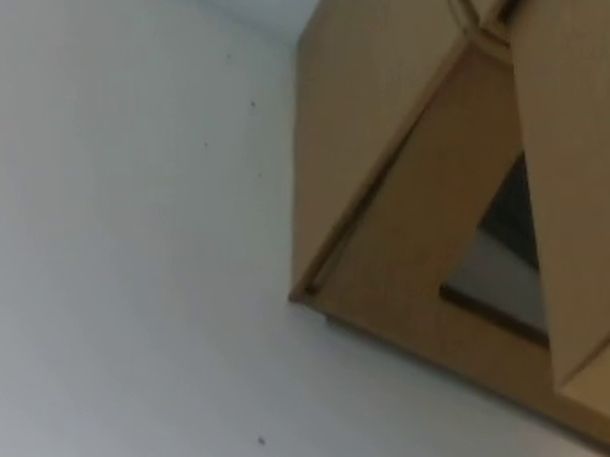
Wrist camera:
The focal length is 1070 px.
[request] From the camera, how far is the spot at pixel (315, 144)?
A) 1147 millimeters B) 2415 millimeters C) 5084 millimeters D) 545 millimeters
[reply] D) 545 millimeters
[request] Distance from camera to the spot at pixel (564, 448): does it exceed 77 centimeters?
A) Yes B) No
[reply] B) No
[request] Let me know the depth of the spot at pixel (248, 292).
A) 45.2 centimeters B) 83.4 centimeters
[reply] A) 45.2 centimeters
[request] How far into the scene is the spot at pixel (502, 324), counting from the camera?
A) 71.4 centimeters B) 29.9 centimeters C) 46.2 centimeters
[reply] C) 46.2 centimeters
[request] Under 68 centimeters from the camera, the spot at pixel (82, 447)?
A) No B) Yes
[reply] B) Yes
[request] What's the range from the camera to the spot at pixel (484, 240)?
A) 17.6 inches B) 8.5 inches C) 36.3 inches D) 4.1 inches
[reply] A) 17.6 inches
